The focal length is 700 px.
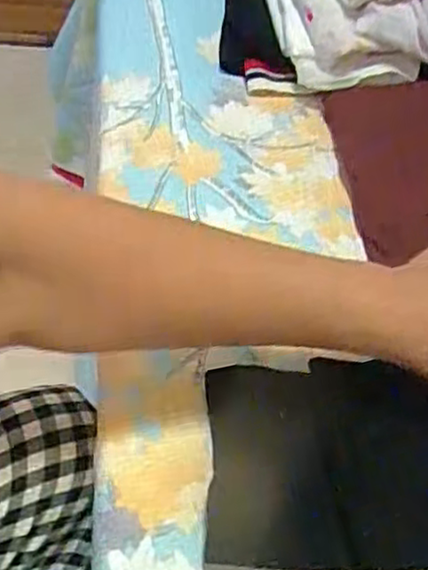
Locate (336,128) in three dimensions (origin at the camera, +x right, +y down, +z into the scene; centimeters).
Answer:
(9.9, -12.8, 57.1)

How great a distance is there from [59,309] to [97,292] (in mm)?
18

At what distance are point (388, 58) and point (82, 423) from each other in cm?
37.0

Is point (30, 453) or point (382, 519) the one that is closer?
point (382, 519)

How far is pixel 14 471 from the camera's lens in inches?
16.58

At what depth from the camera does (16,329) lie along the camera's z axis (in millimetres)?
301

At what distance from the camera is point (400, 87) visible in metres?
0.57

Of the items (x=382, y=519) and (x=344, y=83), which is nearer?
(x=382, y=519)

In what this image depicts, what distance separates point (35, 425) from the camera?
17.05 inches

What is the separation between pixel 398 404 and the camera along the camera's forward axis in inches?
16.21

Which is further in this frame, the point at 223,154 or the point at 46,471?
the point at 223,154

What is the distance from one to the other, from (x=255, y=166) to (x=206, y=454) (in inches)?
9.30

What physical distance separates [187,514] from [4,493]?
0.377 ft

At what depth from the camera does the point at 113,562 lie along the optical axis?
0.37 meters

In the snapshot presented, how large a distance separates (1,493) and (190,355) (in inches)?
5.54

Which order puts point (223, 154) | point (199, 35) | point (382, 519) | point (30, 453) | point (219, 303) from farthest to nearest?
1. point (199, 35)
2. point (223, 154)
3. point (30, 453)
4. point (382, 519)
5. point (219, 303)

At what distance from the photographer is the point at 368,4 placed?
1.762 feet

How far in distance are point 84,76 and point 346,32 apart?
428mm

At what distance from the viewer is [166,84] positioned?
1.889ft

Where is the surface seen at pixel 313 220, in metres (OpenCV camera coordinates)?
(0.072, -0.047, 0.512)

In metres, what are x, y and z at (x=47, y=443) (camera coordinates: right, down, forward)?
(-0.104, 0.099, 0.433)

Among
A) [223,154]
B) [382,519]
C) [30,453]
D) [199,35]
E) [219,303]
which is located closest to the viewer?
[219,303]

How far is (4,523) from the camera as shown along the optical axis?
416 mm
